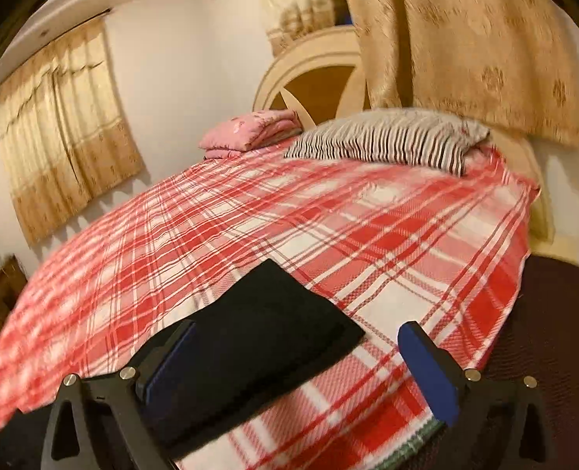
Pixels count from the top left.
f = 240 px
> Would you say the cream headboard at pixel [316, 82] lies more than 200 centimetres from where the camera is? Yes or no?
No.
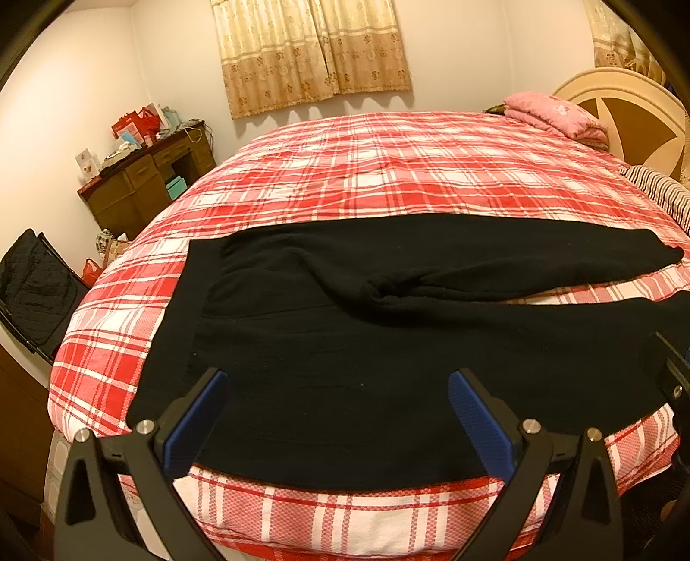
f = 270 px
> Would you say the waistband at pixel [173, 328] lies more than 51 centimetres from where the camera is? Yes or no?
No.
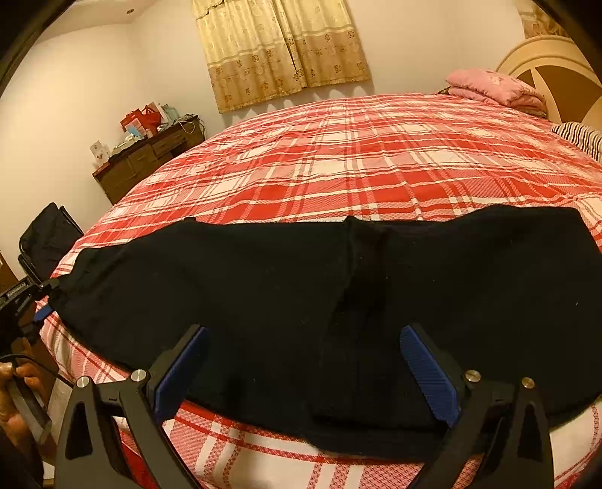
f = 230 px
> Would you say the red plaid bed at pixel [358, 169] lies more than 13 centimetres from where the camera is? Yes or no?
Yes.
